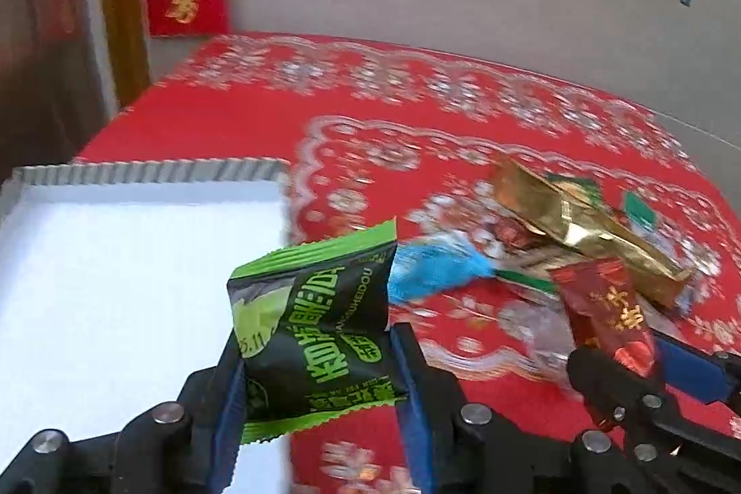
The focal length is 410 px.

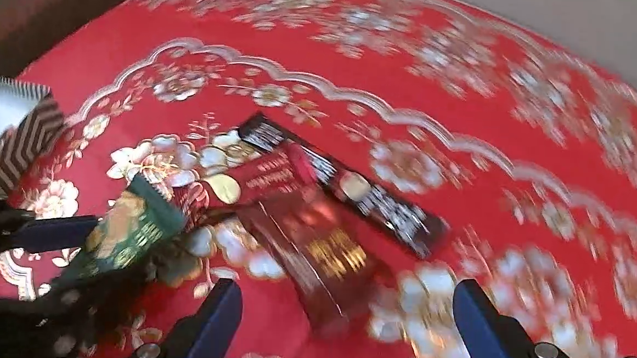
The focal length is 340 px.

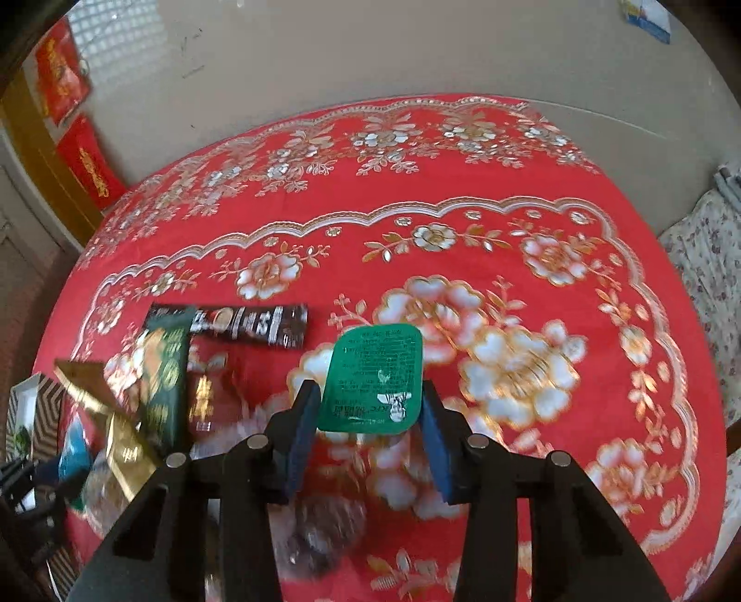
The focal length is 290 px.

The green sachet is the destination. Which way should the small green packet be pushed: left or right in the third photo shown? Left
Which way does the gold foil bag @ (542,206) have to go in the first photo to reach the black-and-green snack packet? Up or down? Down
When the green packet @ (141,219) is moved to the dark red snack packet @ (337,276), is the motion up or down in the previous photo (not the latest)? Down
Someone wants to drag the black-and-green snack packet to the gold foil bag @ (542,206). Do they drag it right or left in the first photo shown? Right
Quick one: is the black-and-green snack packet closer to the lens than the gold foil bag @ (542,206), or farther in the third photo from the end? Closer
